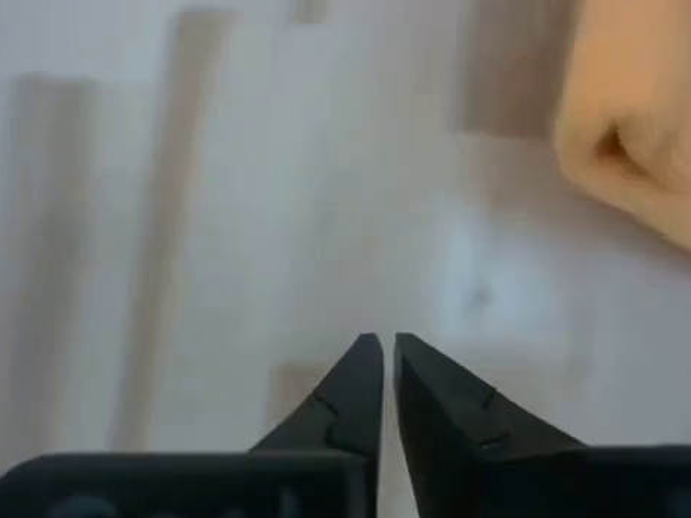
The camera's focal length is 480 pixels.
- hmm, the towel near (684,120)... left of my hand or right?
(1) left
(2) right
- 2
- Would a 0.7 inches advance of the TCP along its approach vector fall short of the towel near (684,120)?
(1) Yes
(2) No
- 1
- Does pointing the jaws straight at the towel near (684,120) require an upward or a downward shift in the gripper camera image?
(1) up
(2) down
- 1
